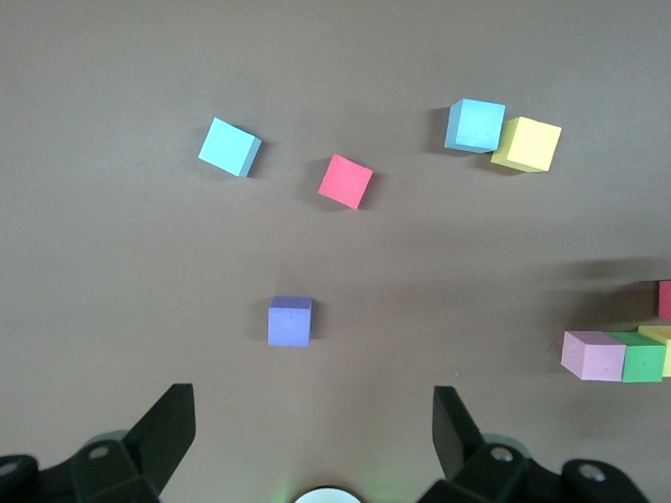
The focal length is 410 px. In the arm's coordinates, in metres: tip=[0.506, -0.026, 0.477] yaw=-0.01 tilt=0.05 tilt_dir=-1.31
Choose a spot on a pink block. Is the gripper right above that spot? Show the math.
Pink block: pixel (346, 180)
Spot straight below the gripper: (328, 254)
Error right in the picture ~ 0.028 m
Error up in the picture ~ 0.111 m
Picture right, in the arm's axes = (cos(yaw), sin(yaw)) = (cos(-0.01), sin(-0.01)) = (1.000, -0.010)
Picture up, in the arm's axes = (-sin(yaw), cos(yaw)) = (0.010, 1.000)
Move = error right * picture right + error up * picture up = 0.028 * (1.000, -0.010) + 0.111 * (0.010, 1.000) = (0.029, 0.111) m
Goal = tip + move = (0.506, -0.026) + (0.029, 0.111) = (0.535, 0.085) m
Distance to move = sqrt(0.029**2 + 0.111**2) = 0.115 m
Lined up (within 0.02 m)? 0.115 >= 0.02, so no
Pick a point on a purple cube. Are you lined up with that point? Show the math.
Purple cube: pixel (289, 313)
Spot straight below the gripper: (328, 254)
Error right in the picture ~ -0.058 m
Error up in the picture ~ -0.080 m
Picture right, in the arm's axes = (cos(yaw), sin(yaw)) = (cos(-0.01), sin(-0.01)) = (1.000, -0.010)
Picture up, in the arm's axes = (-sin(yaw), cos(yaw)) = (0.010, 1.000)
Move = error right * picture right + error up * picture up = -0.058 * (1.000, -0.010) + (-0.080) * (0.010, 1.000) = (-0.059, -0.079) m
Goal = tip + move = (0.506, -0.026) + (-0.059, -0.079) = (0.447, -0.105) m
Distance to move = sqrt((-0.059)**2 + (-0.079)**2) = 0.099 m
Lined up (within 0.02 m)? 0.099 >= 0.02, so no
